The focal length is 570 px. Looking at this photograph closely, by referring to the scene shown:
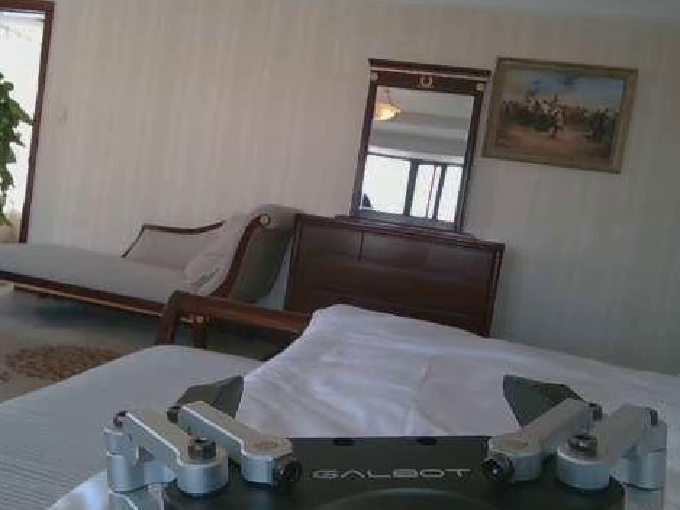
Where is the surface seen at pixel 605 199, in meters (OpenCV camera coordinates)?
(1.569, -0.331, 3.356)

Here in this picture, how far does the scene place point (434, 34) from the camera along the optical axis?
3.524m

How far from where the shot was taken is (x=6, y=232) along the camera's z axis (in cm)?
441.3

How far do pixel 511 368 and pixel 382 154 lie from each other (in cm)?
252.3

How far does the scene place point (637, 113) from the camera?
330.4 cm

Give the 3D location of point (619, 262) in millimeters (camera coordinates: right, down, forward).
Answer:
(1654, 47, 3352)

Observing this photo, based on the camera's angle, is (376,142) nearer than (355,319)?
No

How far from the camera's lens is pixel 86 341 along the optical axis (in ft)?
10.335

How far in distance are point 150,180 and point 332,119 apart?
134.2 cm

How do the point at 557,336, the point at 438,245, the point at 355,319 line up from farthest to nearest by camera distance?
the point at 557,336
the point at 438,245
the point at 355,319

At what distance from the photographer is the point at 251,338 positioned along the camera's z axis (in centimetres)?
361.9

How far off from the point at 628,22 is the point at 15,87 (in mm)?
4251

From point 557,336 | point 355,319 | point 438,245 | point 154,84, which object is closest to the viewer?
point 355,319

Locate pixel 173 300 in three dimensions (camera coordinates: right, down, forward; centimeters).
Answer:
(-52.1, 14.3, 178.5)

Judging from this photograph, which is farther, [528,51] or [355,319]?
[528,51]

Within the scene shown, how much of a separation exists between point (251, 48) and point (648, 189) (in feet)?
8.595

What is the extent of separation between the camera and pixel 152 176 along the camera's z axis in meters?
3.939

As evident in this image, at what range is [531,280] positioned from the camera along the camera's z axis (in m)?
3.459

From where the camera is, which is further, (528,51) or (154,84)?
(154,84)

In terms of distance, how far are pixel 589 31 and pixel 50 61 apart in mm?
3620

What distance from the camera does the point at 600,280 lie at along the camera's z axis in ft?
11.077

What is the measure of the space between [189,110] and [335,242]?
1.503m

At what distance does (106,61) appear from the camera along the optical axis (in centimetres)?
397.9
